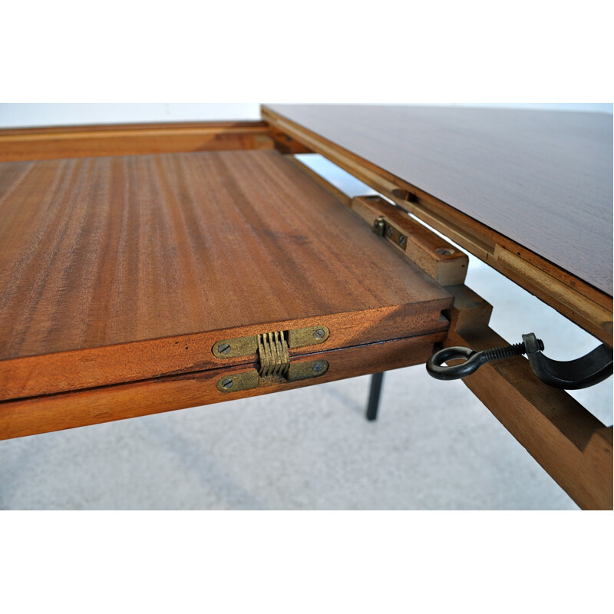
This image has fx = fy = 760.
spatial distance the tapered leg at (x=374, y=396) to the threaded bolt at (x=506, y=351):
0.75 metres
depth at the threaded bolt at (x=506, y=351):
0.40 metres
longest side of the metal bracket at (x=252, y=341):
0.06 metres
